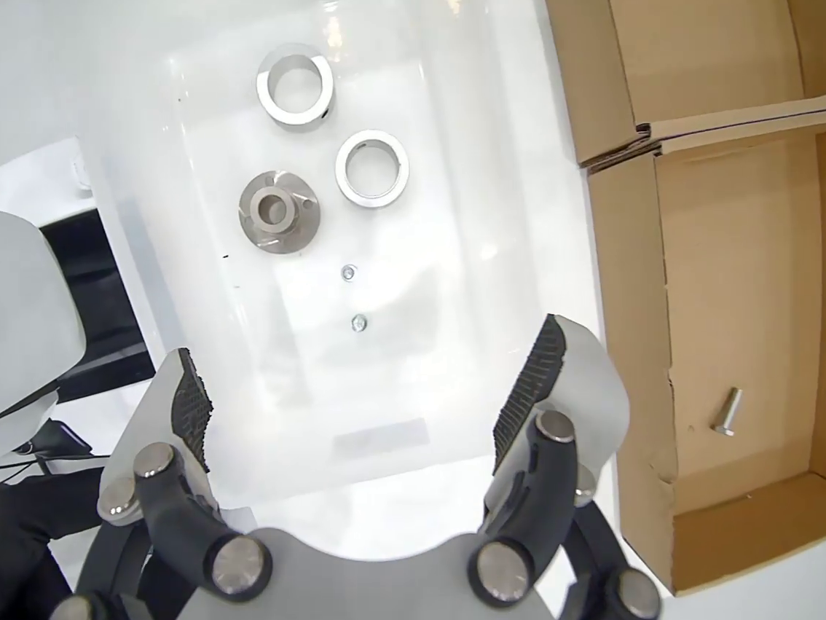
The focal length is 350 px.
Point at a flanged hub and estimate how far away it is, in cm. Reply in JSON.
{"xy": [279, 212], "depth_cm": 23.1}
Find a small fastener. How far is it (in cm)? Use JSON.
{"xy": [360, 322], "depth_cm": 26.6}
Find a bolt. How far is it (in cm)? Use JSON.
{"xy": [729, 411], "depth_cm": 26.8}
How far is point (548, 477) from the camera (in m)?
0.072
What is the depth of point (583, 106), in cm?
21.1
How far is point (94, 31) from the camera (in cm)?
22.6
